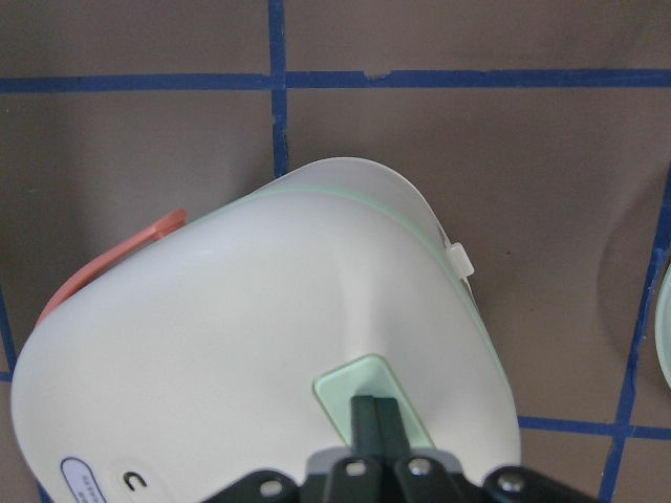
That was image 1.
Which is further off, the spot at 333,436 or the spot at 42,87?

the spot at 42,87

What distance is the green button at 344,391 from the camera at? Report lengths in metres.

0.154 m

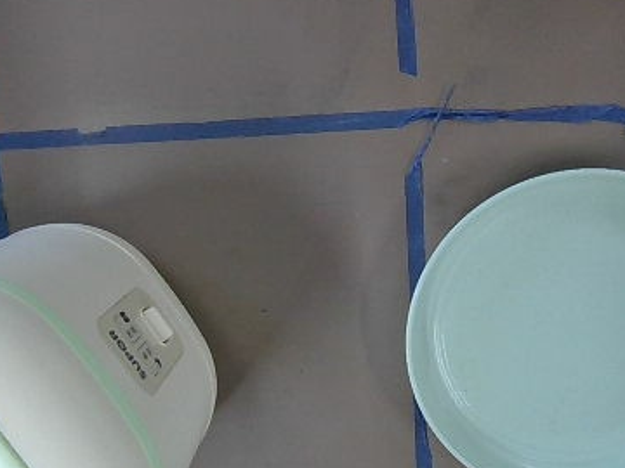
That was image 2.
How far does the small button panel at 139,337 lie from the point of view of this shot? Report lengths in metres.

0.395 m

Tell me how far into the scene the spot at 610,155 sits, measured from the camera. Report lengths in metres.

0.445 m

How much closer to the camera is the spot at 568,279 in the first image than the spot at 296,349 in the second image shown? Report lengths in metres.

0.170 m

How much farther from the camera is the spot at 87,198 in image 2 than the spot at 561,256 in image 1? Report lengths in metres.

0.168 m

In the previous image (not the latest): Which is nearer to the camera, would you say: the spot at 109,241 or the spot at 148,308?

the spot at 148,308

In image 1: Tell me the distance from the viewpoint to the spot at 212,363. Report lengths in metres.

0.158 m

